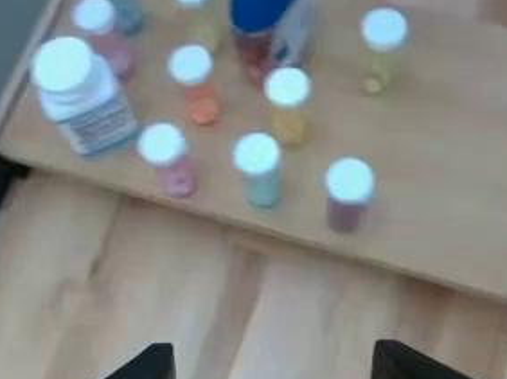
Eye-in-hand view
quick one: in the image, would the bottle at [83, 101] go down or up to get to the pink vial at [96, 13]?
Up

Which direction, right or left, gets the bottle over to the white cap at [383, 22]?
Right

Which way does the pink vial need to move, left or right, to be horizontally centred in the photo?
Right

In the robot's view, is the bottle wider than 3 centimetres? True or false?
True

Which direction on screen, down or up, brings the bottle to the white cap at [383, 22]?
Up

